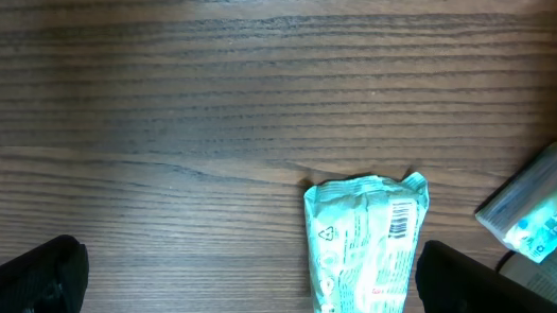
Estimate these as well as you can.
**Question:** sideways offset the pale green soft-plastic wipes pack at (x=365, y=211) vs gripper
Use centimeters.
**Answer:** right: 7.0 cm

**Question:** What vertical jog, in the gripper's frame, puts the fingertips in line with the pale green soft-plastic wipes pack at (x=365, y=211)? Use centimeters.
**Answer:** down: 5.6 cm

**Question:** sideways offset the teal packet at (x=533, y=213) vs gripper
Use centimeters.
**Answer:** right: 18.3 cm

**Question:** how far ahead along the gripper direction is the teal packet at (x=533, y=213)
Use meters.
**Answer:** 0.103 m

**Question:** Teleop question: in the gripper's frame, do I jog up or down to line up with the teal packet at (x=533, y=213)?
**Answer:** down

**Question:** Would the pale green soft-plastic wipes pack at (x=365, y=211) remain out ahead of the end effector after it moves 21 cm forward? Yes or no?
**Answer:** no

